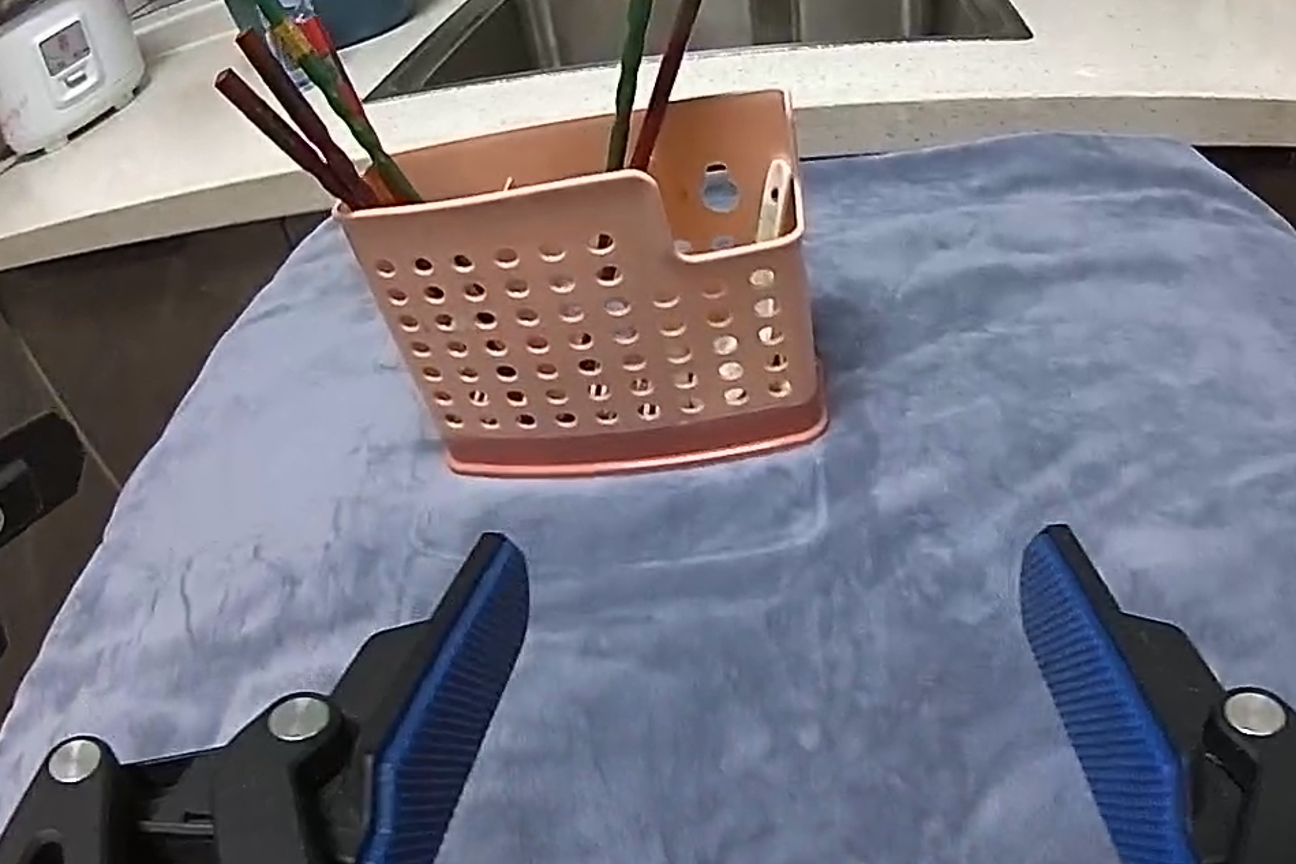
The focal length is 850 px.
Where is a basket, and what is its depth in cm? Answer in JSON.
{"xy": [606, 322], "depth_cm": 32.9}
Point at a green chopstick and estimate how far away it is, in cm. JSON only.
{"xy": [636, 21], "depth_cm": 29.1}
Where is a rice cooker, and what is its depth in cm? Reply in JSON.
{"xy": [90, 52], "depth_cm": 78.3}
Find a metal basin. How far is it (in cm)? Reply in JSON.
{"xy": [553, 15], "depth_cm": 99.7}
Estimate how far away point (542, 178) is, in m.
0.355
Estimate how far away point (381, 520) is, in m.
0.361
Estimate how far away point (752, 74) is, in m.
0.602
